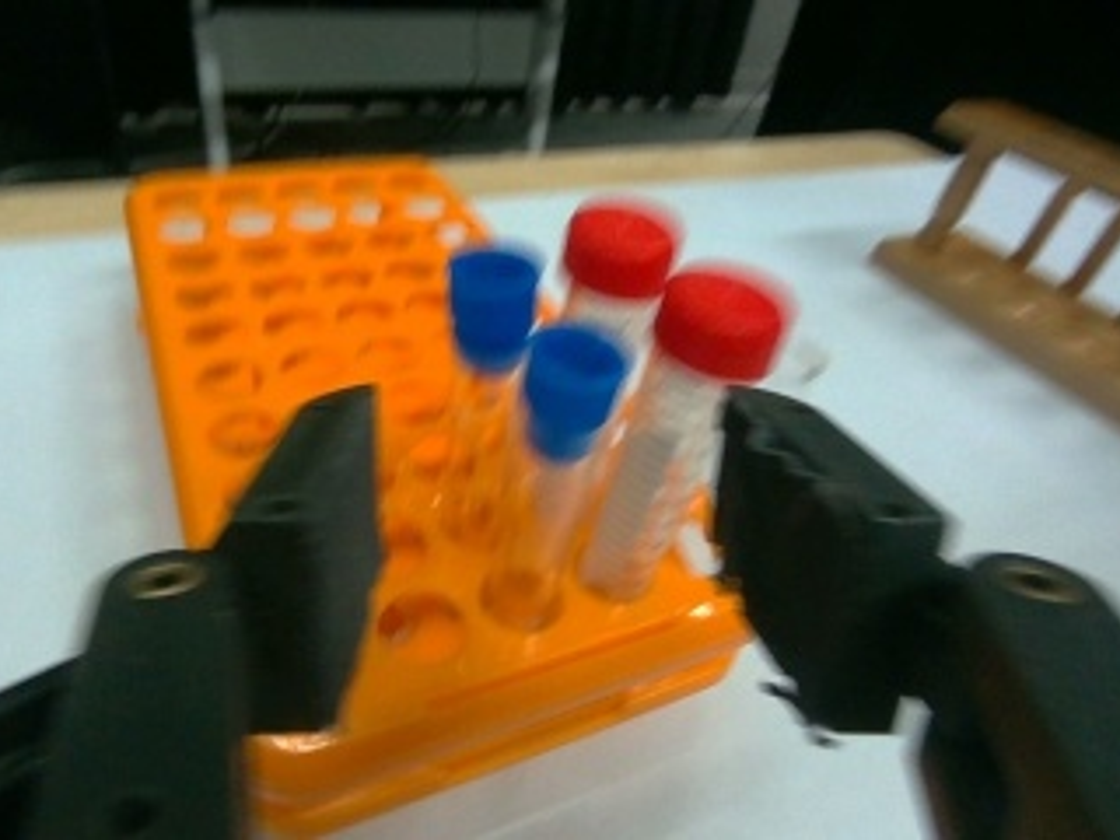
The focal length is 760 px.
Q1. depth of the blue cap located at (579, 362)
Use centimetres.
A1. Estimated at 12.9 cm.

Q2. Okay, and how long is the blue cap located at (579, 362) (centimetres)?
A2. close to 2.3 cm

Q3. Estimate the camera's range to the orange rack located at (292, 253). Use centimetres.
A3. I'd say 26.1 cm.

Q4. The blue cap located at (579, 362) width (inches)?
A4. Somewhere near 0.6 in.

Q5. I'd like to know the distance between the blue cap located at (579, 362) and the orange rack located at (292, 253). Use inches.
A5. My estimate is 6.4 in.

